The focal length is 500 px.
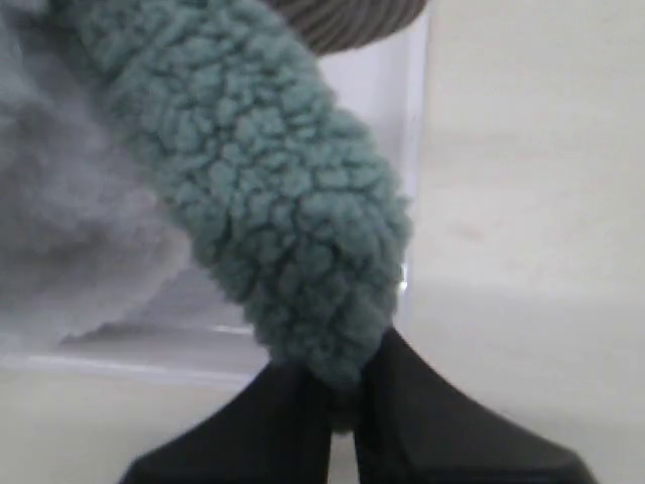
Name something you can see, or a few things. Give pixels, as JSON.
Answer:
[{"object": "scarf", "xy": [273, 222]}]

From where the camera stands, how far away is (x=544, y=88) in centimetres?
20.7

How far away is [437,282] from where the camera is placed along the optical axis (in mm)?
192

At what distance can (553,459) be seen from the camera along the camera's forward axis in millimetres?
54

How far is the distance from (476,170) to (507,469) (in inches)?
6.37

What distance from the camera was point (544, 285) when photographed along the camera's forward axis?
19.3 cm

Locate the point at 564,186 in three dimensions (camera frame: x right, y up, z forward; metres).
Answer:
(0.097, 0.014, 0.200)

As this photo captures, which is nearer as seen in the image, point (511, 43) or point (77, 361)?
point (77, 361)

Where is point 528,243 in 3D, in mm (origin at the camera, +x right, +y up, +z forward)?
(81, -8, 196)

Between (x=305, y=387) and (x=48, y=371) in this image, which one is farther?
(x=48, y=371)

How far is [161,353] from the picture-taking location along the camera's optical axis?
18.5 centimetres

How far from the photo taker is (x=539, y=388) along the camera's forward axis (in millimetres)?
187

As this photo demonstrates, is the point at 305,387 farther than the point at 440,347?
No

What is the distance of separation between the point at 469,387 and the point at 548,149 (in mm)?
99

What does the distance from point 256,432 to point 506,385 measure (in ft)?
0.490

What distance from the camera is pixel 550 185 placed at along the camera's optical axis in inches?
7.86

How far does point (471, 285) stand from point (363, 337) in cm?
11.1

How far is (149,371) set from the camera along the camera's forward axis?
0.604 feet
